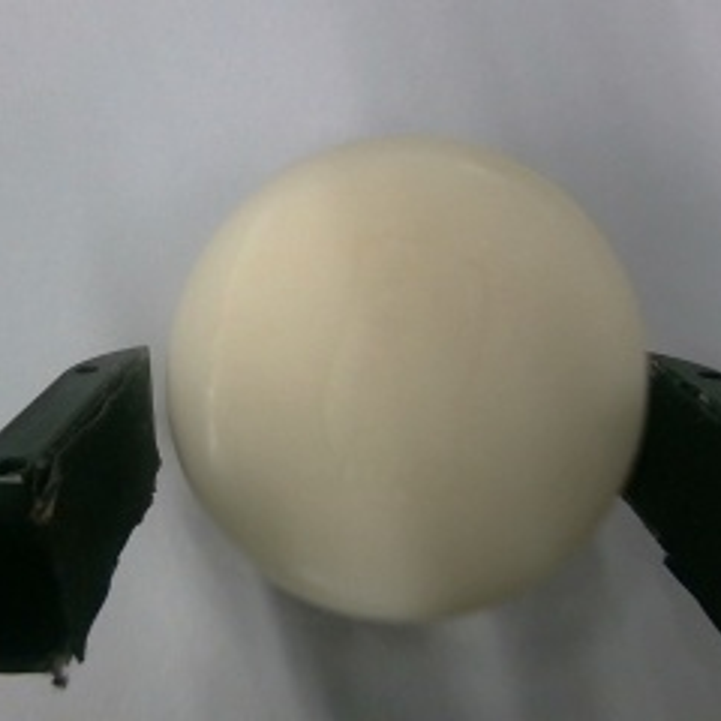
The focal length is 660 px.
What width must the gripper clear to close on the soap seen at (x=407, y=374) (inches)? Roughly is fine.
2 in.
